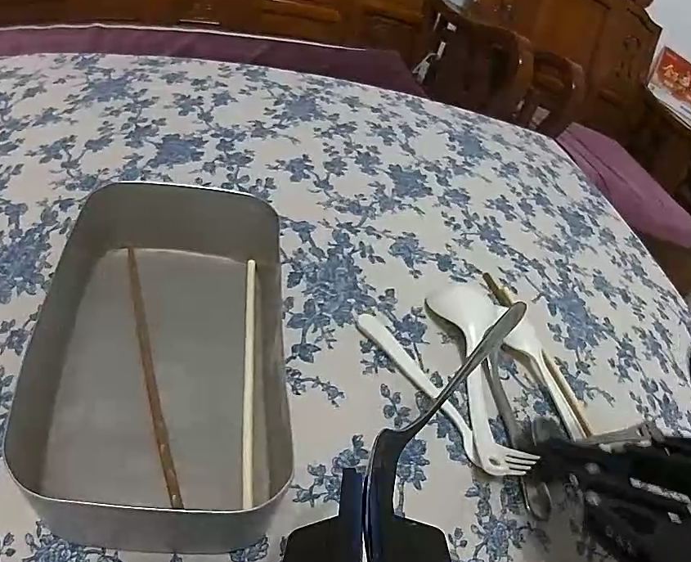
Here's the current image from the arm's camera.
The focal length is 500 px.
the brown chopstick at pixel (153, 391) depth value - 10.0 inches.
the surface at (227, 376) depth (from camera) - 10.9 inches.
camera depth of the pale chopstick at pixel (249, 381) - 10.9 inches.
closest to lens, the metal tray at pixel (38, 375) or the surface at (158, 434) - The metal tray at pixel (38, 375).
